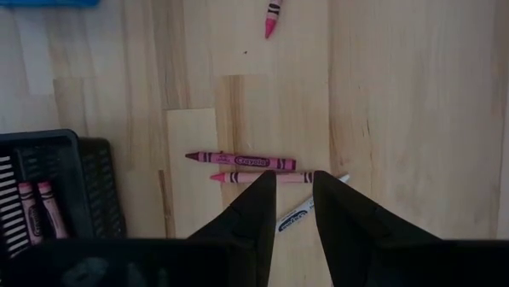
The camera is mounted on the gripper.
Out of the black basket near (55, 157) and the pink crayon near (226, 177), the one positioned closer to the gripper's fingertips is the pink crayon.
With the black basket near (55, 157) as the reference, the magenta crayon near (274, 163) lies to the right in the picture.
